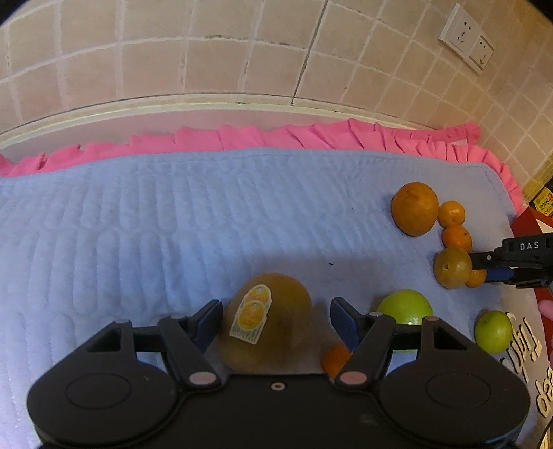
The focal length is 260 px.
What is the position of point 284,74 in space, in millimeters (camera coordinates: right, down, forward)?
(9, -199, 270)

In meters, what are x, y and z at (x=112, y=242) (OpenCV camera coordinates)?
(-0.113, 0.004, 0.152)

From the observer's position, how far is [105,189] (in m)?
0.173

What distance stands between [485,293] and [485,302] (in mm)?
14

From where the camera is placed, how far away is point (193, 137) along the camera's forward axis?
0.828 ft

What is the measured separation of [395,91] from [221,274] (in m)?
0.376

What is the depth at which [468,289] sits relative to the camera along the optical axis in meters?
0.230

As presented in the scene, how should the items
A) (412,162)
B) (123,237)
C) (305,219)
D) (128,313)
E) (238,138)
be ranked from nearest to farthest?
(128,313) → (123,237) → (305,219) → (238,138) → (412,162)

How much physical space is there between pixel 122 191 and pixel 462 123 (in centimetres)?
63.8

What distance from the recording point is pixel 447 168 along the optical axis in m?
0.387

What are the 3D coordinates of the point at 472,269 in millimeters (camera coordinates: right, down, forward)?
(220, 37, 224)

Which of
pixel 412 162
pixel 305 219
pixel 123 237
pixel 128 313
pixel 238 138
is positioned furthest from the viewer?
pixel 412 162

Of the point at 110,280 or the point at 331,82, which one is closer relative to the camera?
the point at 110,280

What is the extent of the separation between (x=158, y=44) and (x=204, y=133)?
0.119 m

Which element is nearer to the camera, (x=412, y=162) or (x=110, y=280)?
(x=110, y=280)

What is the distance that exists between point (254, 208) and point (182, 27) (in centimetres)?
20.6

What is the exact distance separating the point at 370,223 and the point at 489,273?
0.556ft

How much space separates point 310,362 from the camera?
6.02 inches

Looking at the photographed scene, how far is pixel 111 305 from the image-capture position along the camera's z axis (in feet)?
0.426

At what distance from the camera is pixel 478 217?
1.082ft

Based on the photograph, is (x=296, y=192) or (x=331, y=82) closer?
(x=296, y=192)

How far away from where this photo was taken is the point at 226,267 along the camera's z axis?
17.6cm

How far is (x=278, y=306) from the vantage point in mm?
121
